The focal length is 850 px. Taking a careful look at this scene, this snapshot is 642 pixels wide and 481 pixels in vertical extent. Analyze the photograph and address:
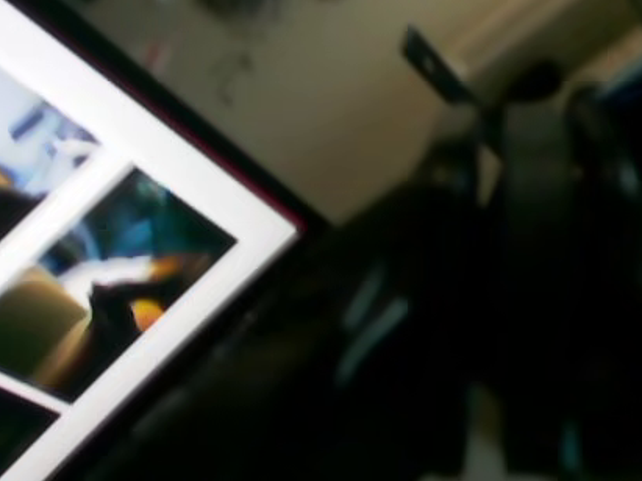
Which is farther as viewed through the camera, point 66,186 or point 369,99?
point 369,99

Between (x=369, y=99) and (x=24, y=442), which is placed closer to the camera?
(x=24, y=442)

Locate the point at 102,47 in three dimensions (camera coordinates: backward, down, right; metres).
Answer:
(-0.353, -0.073, -0.079)

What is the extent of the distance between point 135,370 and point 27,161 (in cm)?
11.5

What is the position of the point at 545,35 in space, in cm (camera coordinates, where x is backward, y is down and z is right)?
(-64.1, -16.0, 17.4)

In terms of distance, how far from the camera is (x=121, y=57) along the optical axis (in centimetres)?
35.7

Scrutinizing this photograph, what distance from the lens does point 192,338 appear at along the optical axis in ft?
1.405

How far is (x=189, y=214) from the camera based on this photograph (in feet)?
1.303

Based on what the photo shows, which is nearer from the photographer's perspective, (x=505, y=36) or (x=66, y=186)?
(x=66, y=186)

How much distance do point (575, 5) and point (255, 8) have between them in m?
0.522

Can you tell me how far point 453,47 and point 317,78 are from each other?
178mm

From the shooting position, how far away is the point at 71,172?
0.373m

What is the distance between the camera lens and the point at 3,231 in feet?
1.242

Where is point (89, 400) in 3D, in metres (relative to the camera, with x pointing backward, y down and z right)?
(-0.430, 0.075, -0.103)

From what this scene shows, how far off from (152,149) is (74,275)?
66 millimetres

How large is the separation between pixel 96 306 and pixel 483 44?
43.9 centimetres

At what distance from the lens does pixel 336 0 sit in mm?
949

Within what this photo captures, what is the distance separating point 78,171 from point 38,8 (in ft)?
0.216

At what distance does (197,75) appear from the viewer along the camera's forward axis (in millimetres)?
1075

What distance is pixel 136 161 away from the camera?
0.378 m

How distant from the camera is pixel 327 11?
0.948 metres
